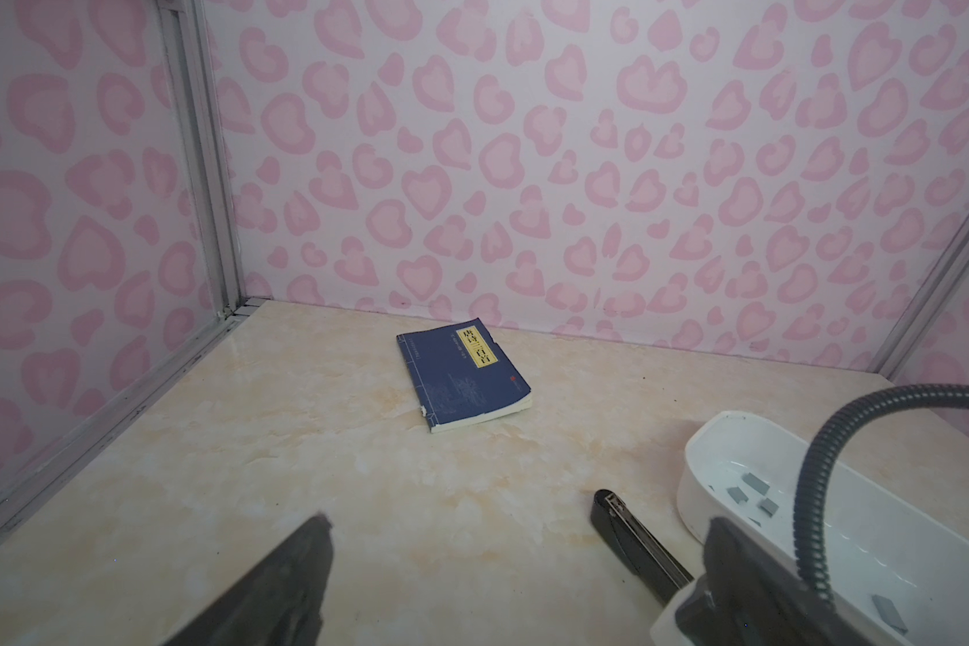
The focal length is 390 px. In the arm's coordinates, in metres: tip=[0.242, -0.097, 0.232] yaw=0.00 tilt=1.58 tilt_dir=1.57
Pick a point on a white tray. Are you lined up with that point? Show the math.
White tray: at (729, 417)
Where the gripper would land if lowered straight down: below the picture
Error right in the picture: about 0.280 m
Error up in the picture: about 0.278 m
Picture right, in the arm's axes = (cos(yaw), sin(yaw)) = (cos(0.00), sin(0.00)) = (1.000, 0.000)
Picture up, in the arm's axes = (-sin(yaw), cos(yaw)) = (0.000, 1.000)
Move = error right * picture right + error up * picture up = 0.280 * (1.000, 0.000) + 0.278 * (0.000, 1.000) = (0.280, 0.278) m
Target = tip + move = (0.242, -0.097) + (0.280, 0.278) = (0.522, 0.181) m
Length of the move = sqrt(0.280^2 + 0.278^2) = 0.395 m
Lined up (within 0.02 m)? 0.395 >= 0.02, so no
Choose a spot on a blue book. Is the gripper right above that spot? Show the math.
Blue book: at (463, 379)
Where the gripper would land if lowered straight down: below the picture
Error right in the picture: about -0.021 m
Error up in the picture: about 0.352 m
Picture right, in the arm's axes = (cos(yaw), sin(yaw)) = (cos(0.00), sin(0.00)) = (1.000, 0.000)
Picture up, in the arm's axes = (-sin(yaw), cos(yaw)) = (0.000, 1.000)
Move = error right * picture right + error up * picture up = -0.021 * (1.000, 0.000) + 0.352 * (0.000, 1.000) = (-0.021, 0.352) m
Target = tip + move = (0.242, -0.097) + (-0.021, 0.352) = (0.221, 0.255) m
Length of the move = sqrt((-0.021)^2 + 0.352^2) = 0.353 m
Lined up (within 0.02 m)? 0.353 >= 0.02, so no
